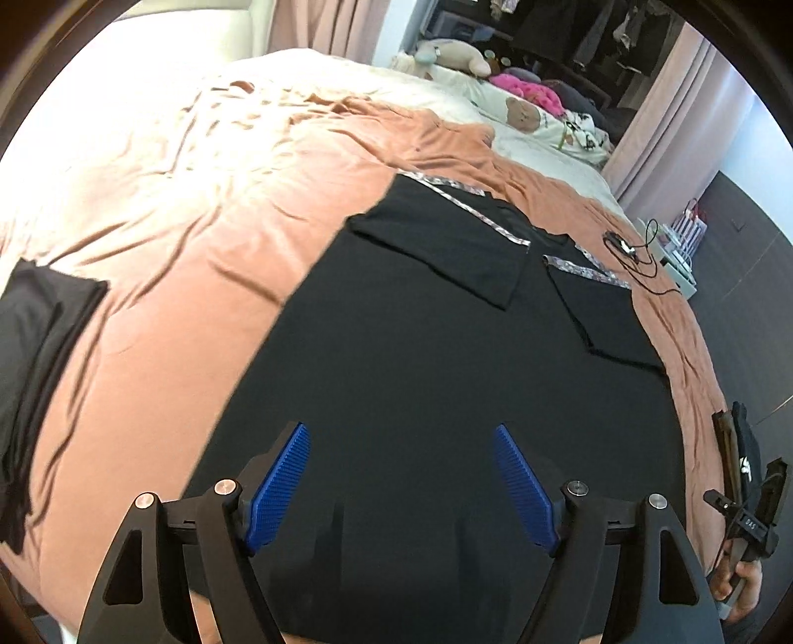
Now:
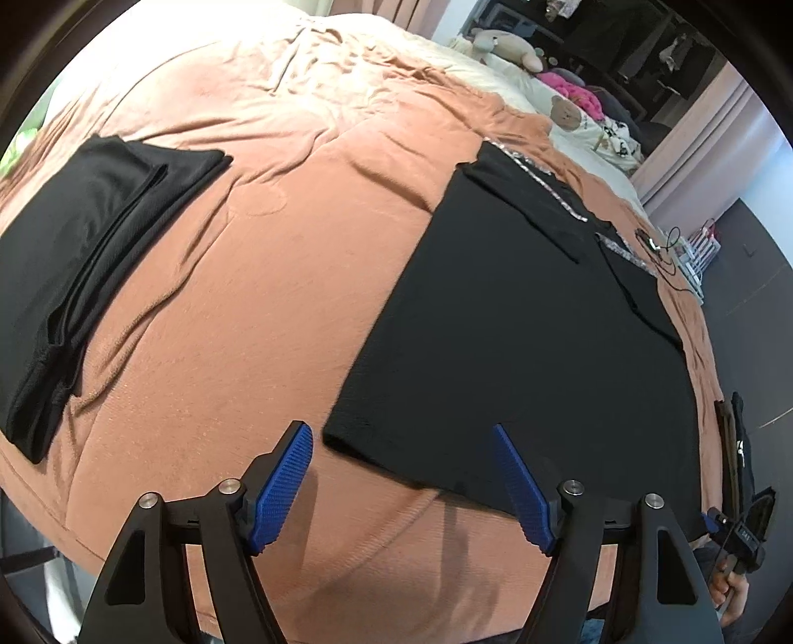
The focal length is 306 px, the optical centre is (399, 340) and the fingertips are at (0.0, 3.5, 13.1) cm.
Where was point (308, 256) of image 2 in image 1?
[148, 398]
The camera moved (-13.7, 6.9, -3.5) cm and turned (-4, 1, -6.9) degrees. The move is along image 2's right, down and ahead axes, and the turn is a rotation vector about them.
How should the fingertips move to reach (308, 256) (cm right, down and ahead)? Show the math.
In image 1: (148, 398)
Lens distortion: too large to triangulate
Depth ≈ 21.3 cm
Right of the camera ≈ -6.7 cm
Down from the camera ≈ -6.2 cm
Offset = (right, down, depth) - fingertips = (-6.7, -6.2, 21.3) - (0.0, 3.5, 13.1) = (-6.7, -9.7, 8.2) cm
Would closing now pinch that exact spot? no
